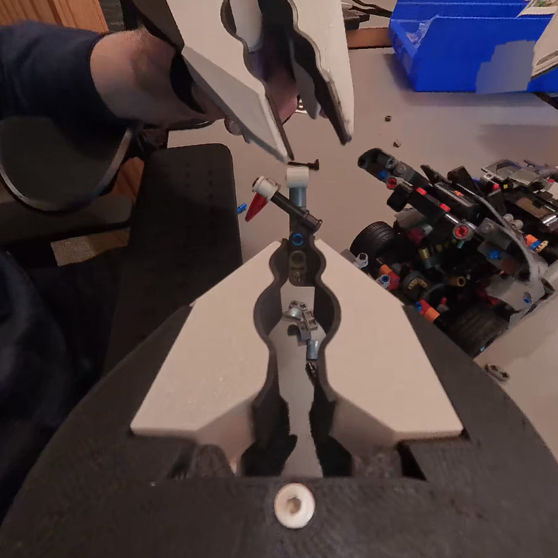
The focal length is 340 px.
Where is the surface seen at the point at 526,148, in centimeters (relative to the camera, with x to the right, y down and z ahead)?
(32.8, -17.3, 42.0)

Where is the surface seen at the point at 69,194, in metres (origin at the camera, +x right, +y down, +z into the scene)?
(-0.155, -0.064, 0.261)

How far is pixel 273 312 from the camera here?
10.4 centimetres

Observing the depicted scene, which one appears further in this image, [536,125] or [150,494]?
[536,125]

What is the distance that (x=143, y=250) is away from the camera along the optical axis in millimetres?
299

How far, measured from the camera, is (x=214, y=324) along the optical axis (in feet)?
0.29

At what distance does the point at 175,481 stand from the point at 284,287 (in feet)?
0.79

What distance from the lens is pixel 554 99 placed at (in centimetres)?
50.8

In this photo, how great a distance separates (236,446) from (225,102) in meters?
0.12

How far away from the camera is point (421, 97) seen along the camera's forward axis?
1.720 feet

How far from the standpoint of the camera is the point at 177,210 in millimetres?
332

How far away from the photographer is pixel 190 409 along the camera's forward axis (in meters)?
0.07

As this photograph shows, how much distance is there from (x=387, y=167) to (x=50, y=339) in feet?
0.83

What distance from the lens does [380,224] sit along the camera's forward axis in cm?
27.4

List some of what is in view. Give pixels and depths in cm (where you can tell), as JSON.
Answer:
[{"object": "car build", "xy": [483, 241]}, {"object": "blue bin", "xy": [461, 46], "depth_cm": 47.3}, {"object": "sub-assembly", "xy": [296, 210], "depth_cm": 13.3}, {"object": "tabletop", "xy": [439, 124], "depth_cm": 46.7}]

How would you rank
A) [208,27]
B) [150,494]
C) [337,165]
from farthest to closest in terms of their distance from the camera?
[337,165] → [208,27] → [150,494]

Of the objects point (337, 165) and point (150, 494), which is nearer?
point (150, 494)

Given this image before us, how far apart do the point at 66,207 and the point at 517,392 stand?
0.35 meters
